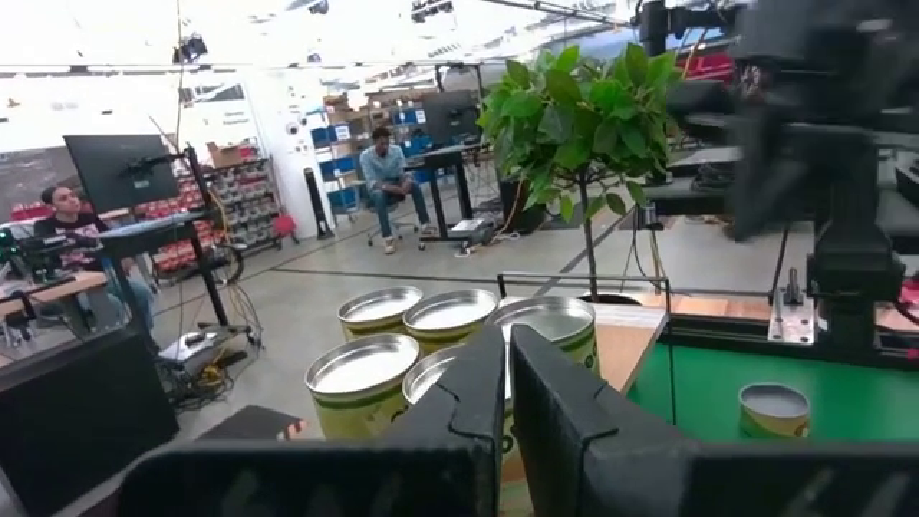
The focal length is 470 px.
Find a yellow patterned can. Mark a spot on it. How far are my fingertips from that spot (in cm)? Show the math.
Where the fingertips would meet: at (506, 344), depth: about 11.0 cm
Yellow patterned can: at (448, 315), depth: about 31.6 cm
Ahead = object depth - fingertip depth = 31.6 - 11.0 = 20.6 cm
Right of the fingertips: about -2.0 cm
Down from the fingertips: about 1.6 cm
Total distance = sqrt(ahead^2 + right^2 + down^2) = sqrt(20.6^2 + (-2.0)^2 + 1.6^2) = 20.8 cm
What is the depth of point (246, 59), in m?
4.94
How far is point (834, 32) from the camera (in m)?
0.24
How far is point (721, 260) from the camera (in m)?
3.12
